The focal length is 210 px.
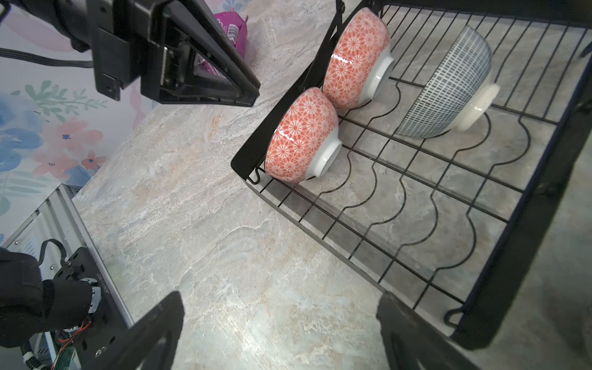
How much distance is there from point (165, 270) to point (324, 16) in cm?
56.6

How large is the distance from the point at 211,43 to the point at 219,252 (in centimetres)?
25.3

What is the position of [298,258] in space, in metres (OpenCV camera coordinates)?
(0.021, 0.092, 0.277)

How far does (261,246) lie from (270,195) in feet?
0.239

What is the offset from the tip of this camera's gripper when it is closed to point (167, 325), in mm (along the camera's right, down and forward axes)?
(-42, -3, -20)

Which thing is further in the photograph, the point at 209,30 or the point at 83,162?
the point at 83,162

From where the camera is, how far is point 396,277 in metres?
0.237

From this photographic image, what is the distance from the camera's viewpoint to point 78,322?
31.0 cm

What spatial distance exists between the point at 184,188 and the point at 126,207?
13.0cm

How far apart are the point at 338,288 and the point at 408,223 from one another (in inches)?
4.45

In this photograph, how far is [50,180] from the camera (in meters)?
0.473

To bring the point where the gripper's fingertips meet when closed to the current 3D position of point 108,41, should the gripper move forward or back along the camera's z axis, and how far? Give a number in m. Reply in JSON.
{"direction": "forward", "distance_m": 0.026}

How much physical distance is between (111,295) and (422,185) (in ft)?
1.603

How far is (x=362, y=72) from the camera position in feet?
0.825

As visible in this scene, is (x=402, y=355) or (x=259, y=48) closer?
(x=402, y=355)

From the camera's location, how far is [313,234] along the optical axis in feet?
0.911

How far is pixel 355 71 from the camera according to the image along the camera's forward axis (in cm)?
25.0

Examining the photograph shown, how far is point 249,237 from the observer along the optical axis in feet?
1.012

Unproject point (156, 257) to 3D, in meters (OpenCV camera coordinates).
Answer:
(-0.208, 0.111, 0.341)

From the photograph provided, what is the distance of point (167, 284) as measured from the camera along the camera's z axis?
31.7cm

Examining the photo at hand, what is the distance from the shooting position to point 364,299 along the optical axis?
0.240m

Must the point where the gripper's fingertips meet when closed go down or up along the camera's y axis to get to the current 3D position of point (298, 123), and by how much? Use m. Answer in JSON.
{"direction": "up", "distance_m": 0.111}

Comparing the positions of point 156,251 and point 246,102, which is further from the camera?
point 156,251

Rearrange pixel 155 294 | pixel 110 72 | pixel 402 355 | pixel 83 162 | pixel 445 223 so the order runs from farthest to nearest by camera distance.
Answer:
1. pixel 83 162
2. pixel 155 294
3. pixel 445 223
4. pixel 110 72
5. pixel 402 355

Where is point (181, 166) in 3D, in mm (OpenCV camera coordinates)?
(-198, -33, 404)

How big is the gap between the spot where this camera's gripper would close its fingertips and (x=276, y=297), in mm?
191

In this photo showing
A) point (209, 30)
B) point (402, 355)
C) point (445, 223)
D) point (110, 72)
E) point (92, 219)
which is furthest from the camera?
point (92, 219)
